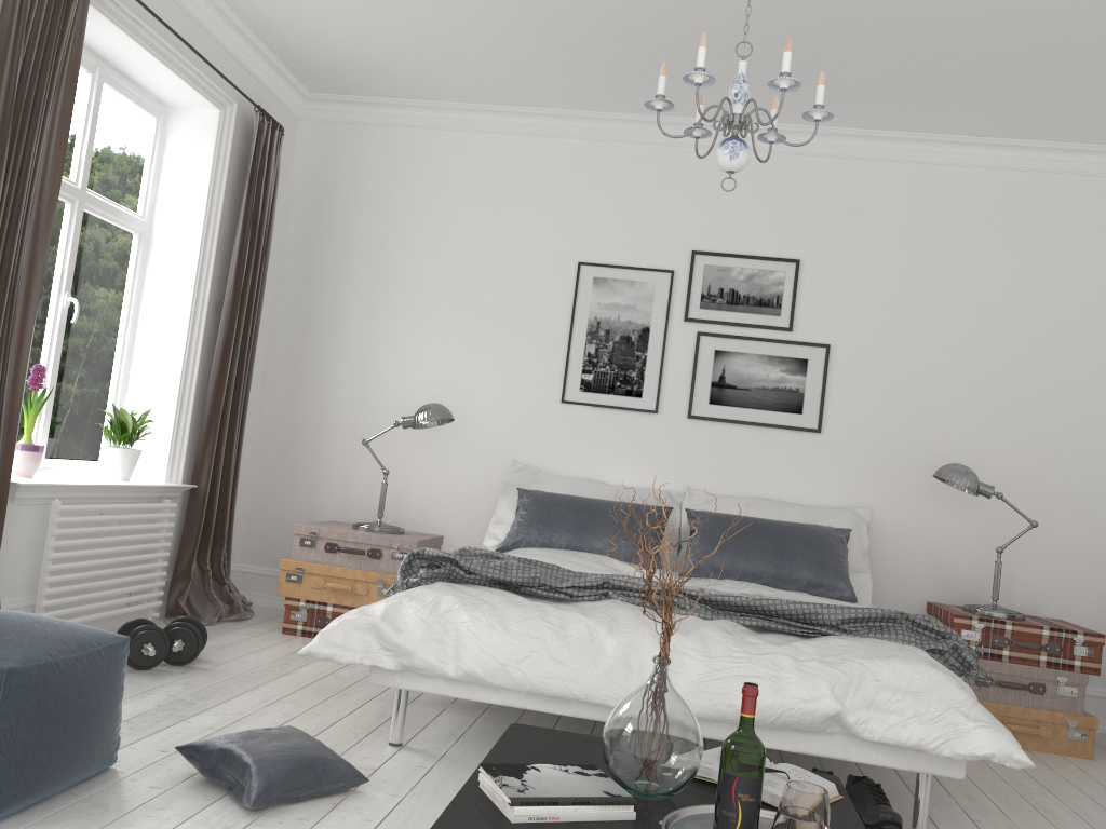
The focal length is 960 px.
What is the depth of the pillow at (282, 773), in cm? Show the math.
Endpoints: (176, 746), (366, 781)
Real size ≈ 53.9 cm
Size in the image = √((366 − 176)² + (781 − 746)²) = 193 px
Distance = focal length × real size / size in the image = 960 × 53.9 / 193 = 268.1 cm
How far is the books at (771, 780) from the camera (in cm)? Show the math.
Endpoints: (699, 762), (841, 799)
Real size ≈ 33.3 cm
Size in the image = √((841 − 699)² + (799 − 762)²) = 147 px
Distance = focal length × real size / size in the image = 960 × 33.3 / 147 = 217.5 cm
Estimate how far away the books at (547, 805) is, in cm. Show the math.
Endpoints: (481, 790), (634, 815)
Real size ≈ 30.7 cm
Size in the image = √((634 − 481)² + (815 − 790)²) = 155 px
Distance = focal length × real size / size in the image = 960 × 30.7 / 155 = 190.1 cm
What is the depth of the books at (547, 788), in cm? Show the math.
Endpoints: (480, 766), (632, 802)
Real size ≈ 30.9 cm
Size in the image = √((632 − 480)² + (802 − 766)²) = 156 px
Distance = focal length × real size / size in the image = 960 × 30.9 / 156 = 190.2 cm
